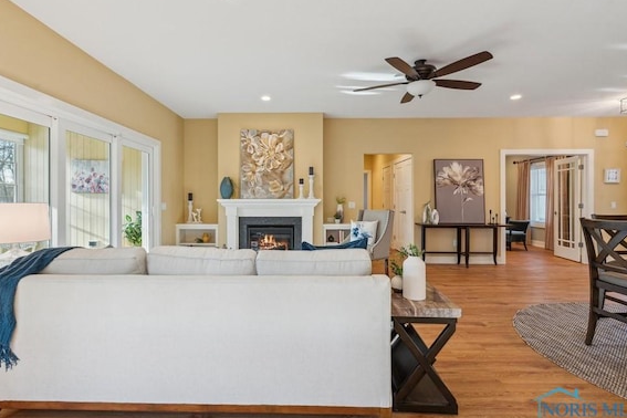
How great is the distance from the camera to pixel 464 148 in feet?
20.5

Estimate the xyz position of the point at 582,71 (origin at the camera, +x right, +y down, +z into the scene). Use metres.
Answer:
(3.02, -1.55, 3.96)

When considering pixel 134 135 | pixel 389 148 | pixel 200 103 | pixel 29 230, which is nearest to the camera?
pixel 29 230

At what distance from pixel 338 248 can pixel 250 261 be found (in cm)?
63

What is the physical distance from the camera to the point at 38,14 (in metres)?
2.59

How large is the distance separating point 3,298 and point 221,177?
4.20 metres

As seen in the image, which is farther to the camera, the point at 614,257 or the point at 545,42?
the point at 545,42

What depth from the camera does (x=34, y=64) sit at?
8.75 feet

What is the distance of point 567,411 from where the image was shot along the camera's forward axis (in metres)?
1.97

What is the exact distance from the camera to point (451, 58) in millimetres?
3501

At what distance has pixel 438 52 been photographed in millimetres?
3371

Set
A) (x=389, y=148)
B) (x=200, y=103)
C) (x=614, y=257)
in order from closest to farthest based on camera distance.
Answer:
(x=614, y=257), (x=200, y=103), (x=389, y=148)

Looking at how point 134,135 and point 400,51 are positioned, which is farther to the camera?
point 134,135

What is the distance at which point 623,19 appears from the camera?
9.27 ft

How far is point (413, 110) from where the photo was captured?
561 centimetres

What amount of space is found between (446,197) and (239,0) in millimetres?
4952

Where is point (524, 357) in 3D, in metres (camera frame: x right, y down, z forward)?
(1.55, 1.09, 2.61)

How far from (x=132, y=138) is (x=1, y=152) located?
72.2 inches

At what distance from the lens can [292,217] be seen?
221 inches

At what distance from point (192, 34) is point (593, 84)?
188 inches

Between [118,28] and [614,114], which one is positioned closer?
[118,28]

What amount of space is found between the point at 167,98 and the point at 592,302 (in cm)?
530

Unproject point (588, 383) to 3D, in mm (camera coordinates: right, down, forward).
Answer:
(1745, 1106, 2265)
